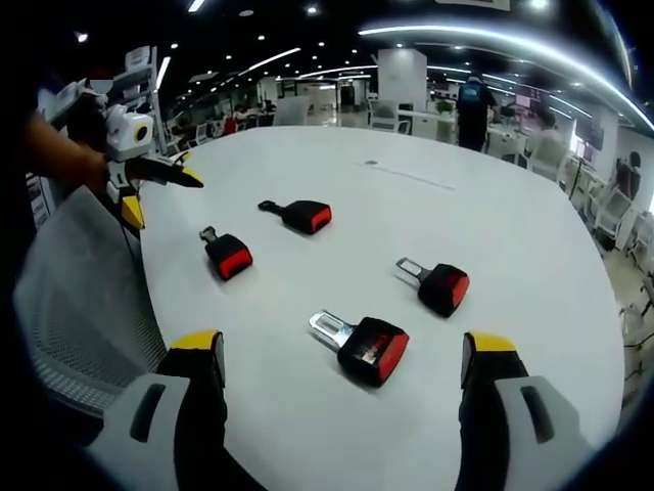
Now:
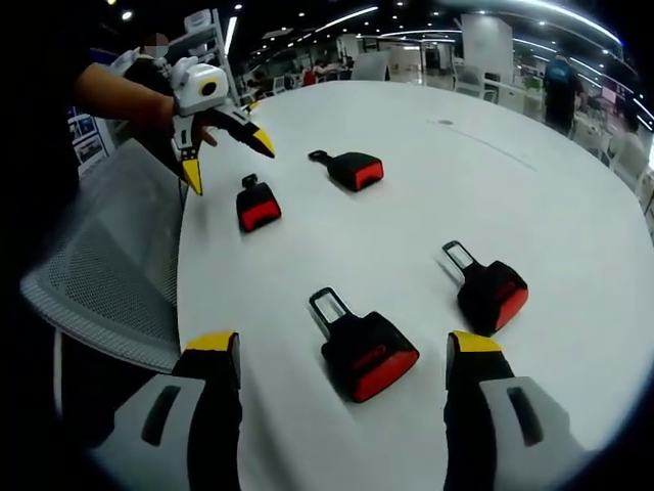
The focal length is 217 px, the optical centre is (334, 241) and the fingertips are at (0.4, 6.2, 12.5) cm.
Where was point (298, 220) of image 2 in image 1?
[269, 264]
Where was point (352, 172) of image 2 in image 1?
[308, 218]
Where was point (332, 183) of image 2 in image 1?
[287, 229]
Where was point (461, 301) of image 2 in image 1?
[420, 295]
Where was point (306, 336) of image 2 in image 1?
[315, 352]
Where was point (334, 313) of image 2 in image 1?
[333, 328]
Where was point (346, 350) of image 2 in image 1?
[356, 348]
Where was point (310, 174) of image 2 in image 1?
[264, 223]
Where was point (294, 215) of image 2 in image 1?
[263, 261]
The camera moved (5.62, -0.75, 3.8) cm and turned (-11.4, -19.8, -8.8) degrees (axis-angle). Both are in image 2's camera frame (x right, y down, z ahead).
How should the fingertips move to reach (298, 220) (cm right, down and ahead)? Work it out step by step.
In image 1: (269, 264)
Lens distortion: small
Without the rotation = (269, 264) rotated by (11.4, 19.8, 8.8) degrees = (346, 216)
Shift in x = 346 − 298 = 48 px
Pixels from centre = 346 − 334 = 12 px
Depth = (focal length × move right − pixels from centre × move ahead) / shift = (217 × 5.62 − 12 × 3.8) / 48 = (1219.54 − 45.6) / 48 = 1173.94 / 48 = 24.5 cm
Right of the camera = (x − centre x) × depth / focal length = (298 − 334) × 24.5 / 217 = -4.1 cm
Down from the camera = (y − centre y) × depth / focal length = (220 − 241) × 24.5 / 217 = -2.4 cm
Offset = (right, down, depth) − fingertips = (-4.1, -2.4, 24.5) − (0.4, 6.2, 12.5) = (-4.5, -8.6, 12.0) cm
Between the fingers? no
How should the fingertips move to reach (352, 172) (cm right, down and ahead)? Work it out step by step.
In image 1: (308, 218)
Lens distortion: small
Without the rotation = (308, 218) rotated by (11.4, 19.8, 8.8) degrees = (392, 173)
Shift in x = 392 − 352 = 40 px
Pixels from centre = 392 − 334 = 58 px
Depth = (focal length × move right − pixels from centre × move ahead) / shift = (217 × 5.62 − 58 × 3.8) / 40 = (1219.54 − 220.4) / 40 = 999.14 / 40 = 25.0 cm
Right of the camera ≈ 2.1 cm
Down from the camera ≈ -8.2 cm
Offset = (right, down, depth) − fingertips = (2.1, -8.2, 25.0) − (0.4, 6.2, 12.5) = (1.7, -14.4, 12.5) cm
Between the fingers? no
